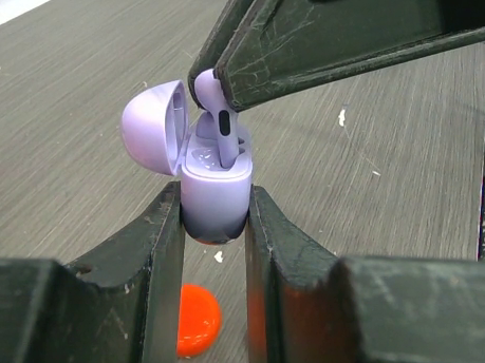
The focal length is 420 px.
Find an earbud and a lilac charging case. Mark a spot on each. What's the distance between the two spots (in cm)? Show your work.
Earbud: pixel (209, 93), depth ~ 11.2 cm
Lilac charging case: pixel (160, 138), depth ~ 10.8 cm
Gap in the image plane ~ 1.8 cm
Depth gap = 11.2 - 10.8 = 0.4 cm
Straight-line distance = sqrt(gap in the image plane**2 + depth gap**2) = sqrt(1.8**2 + 0.4**2) = 1.8 cm
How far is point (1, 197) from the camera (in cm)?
38.8
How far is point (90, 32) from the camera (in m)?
0.64
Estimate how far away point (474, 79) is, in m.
0.54
